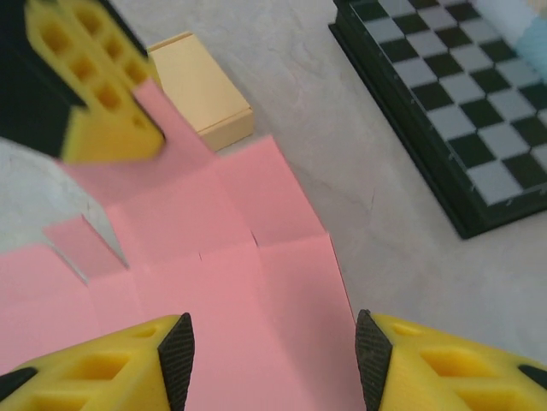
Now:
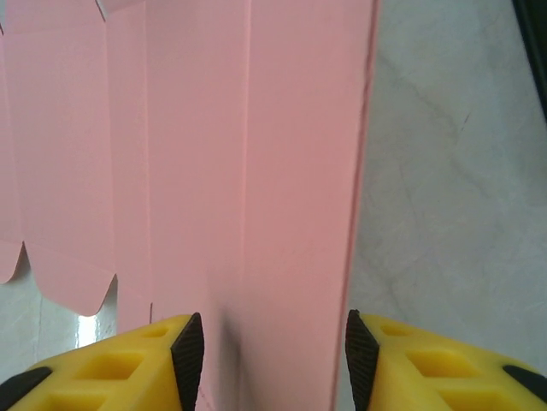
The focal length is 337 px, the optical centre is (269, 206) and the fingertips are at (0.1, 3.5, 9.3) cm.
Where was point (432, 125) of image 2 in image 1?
[348, 210]
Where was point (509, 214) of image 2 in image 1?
[426, 266]
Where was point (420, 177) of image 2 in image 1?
[349, 253]
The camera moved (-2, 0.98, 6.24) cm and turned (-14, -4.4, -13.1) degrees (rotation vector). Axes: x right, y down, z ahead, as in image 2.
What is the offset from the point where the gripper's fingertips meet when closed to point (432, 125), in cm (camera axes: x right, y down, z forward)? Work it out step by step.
Match in image 1: (348, 210)
Lens distortion: small
Corrected for the turn = (348, 210) rotated by (14, 4.4, 13.1) degrees = (384, 148)
Parallax in x = 384 - 432 = -48 px
Pixels from centre = 384 - 269 = 115 px
Depth = (focal length * move right - pixels from centre * move ahead) / parallax = (337 * (-2) - 115 * 6.24) / (-48) = (-674 - 717.6) / (-48) = -1391.6 / (-48) = 29.0 cm
Right of the camera ~ 14.2 cm
Down from the camera ~ -7.0 cm
Offset = (right, down, depth) - fingertips = (14.2, -7.0, 29.0) - (0.1, 3.5, 9.3) = (14.1, -10.5, 19.7) cm
Is that point where the fingertips would close? no
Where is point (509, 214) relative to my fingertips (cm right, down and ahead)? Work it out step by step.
Match in image 1: (426, 266)
Lens distortion: small
Corrected for the turn = (426, 266) rotated by (14, 4.4, 13.1) degrees = (445, 222)
Parallax in x = 445 - 509 = -64 px
Pixels from centre = 445 - 269 = 176 px
Depth = (focal length * move right - pixels from centre * move ahead) / parallax = (337 * (-2) - 176 * 6.24) / (-64) = (-674 - 1098.24) / (-64) = -1772.24 / (-64) = 27.7 cm
Right of the camera ~ 20.0 cm
Down from the camera ~ 0.7 cm
Offset = (right, down, depth) - fingertips = (20.0, 0.7, 27.7) - (0.1, 3.5, 9.3) = (19.9, -2.8, 18.4) cm
Is that point where the fingertips would close? no
